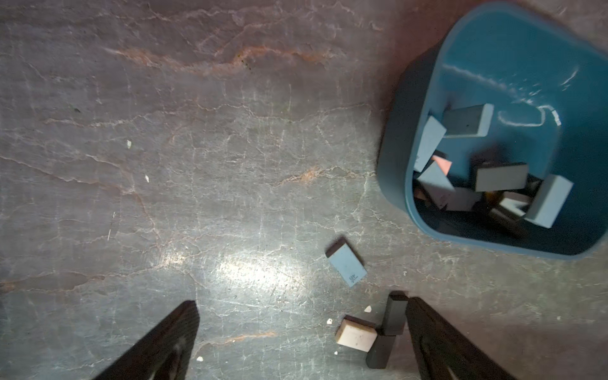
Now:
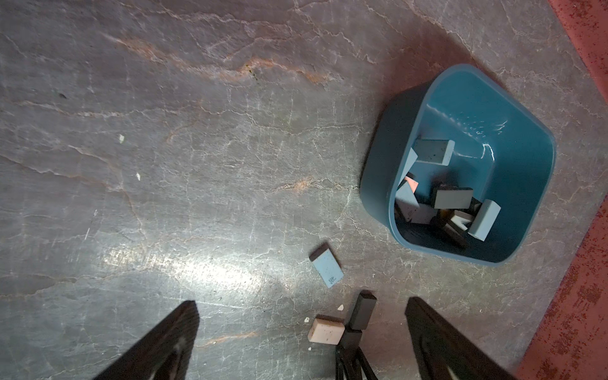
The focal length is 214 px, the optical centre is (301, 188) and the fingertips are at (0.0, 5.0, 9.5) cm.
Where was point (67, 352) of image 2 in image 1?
[104, 342]
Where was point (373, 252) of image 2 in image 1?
[402, 246]
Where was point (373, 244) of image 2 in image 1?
[401, 237]
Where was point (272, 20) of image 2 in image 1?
[260, 3]
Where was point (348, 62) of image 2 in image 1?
[350, 33]
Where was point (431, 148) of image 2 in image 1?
[463, 118]
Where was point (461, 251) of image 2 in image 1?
[518, 242]
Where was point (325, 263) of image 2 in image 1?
[343, 260]
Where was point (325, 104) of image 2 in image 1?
[327, 84]
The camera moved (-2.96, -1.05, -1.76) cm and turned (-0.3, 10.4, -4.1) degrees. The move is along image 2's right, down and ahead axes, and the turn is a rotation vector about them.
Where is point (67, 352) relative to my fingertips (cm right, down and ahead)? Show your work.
In image 1: (104, 342)
Lens distortion: small
Corrected for the turn = (104, 342) rotated by (0.3, -10.4, 4.1) degrees = (4, 356)
Parallax in x = 4 - 67 = -63 px
Pixels from centre = 4 - 301 = -297 px
Depth = (focal length * move right - pixels from centre * move ahead) / parallax = (214 * (-2.96) - (-297) * (-1.76)) / (-63) = (-633.44 - 522.72) / (-63) = -1156.16 / (-63) = 18.4 cm
Right of the camera ~ -20.3 cm
Down from the camera ~ 13.3 cm
Offset = (right, down, depth) - fingertips = (-20.3, 13.3, 18.4) - (0.0, 5.0, 9.5) = (-20.3, 8.3, 8.9) cm
Between the fingers? no
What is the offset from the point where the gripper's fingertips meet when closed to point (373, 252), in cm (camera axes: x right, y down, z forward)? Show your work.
In image 1: (402, 246)
Lens distortion: small
Corrected for the turn = (402, 246) rotated by (0.3, -10.4, 4.1) degrees = (354, 246)
Parallax in x = 354 - 373 = -19 px
Pixels from centre = 354 - 301 = 53 px
Depth = (focal length * move right - pixels from centre * move ahead) / parallax = (214 * (-2.96) - 53 * (-1.76)) / (-19) = (-633.44 - (-93.28)) / (-19) = -540.16 / (-19) = 28.4 cm
Right of the camera ~ 9.6 cm
Down from the camera ~ 7.9 cm
Offset = (right, down, depth) - fingertips = (9.6, 7.9, 28.4) - (0.0, 5.0, 9.5) = (9.6, 2.9, 18.9) cm
Between the fingers? no
